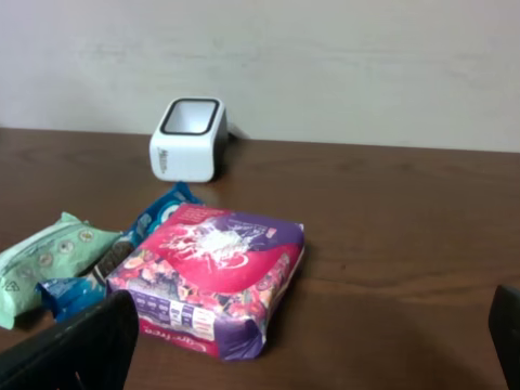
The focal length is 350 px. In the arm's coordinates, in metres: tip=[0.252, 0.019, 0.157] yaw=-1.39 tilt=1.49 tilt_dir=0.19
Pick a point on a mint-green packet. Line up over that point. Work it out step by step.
Mint-green packet: at (59, 252)
Going straight down, the gripper lands: below the image
Gap right in the image ~ -0.226 m
Gap up in the image ~ 0.180 m
Image right, in the arm's axes = (cos(yaw), sin(yaw)) = (cos(-1.39), sin(-1.39)) = (0.180, -0.984)
Image up, in the arm's axes = (-sin(yaw), cos(yaw)) = (0.984, 0.180)
Move = gap right * image right + gap up * image up = -0.226 * (0.180, -0.984) + 0.180 * (0.984, 0.180) = (0.136, 0.255) m
Goal = tip + move = (0.252, 0.019) + (0.136, 0.255) = (0.388, 0.274) m
Distance to move = sqrt(0.136**2 + 0.255**2) = 0.289 m
Lined up to begin with (within 0.02 m)? 0.289 >= 0.02, so no
